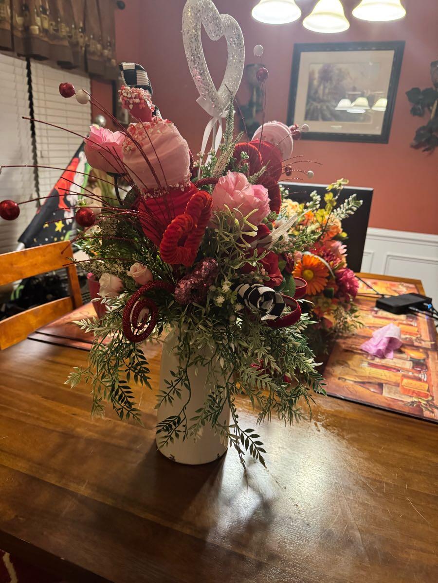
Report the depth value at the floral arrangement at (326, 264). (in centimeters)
133.7 cm from the camera.
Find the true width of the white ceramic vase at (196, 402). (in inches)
Probably around 4.7 in.
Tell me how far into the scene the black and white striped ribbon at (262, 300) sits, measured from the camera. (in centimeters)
I'd say 76.3 cm.
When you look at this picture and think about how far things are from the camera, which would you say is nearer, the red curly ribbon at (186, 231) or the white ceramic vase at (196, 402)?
That's the red curly ribbon.
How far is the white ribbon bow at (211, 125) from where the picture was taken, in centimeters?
I'd say 95.4 cm.
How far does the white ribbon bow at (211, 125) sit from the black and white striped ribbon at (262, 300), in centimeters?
Around 36.9 cm.
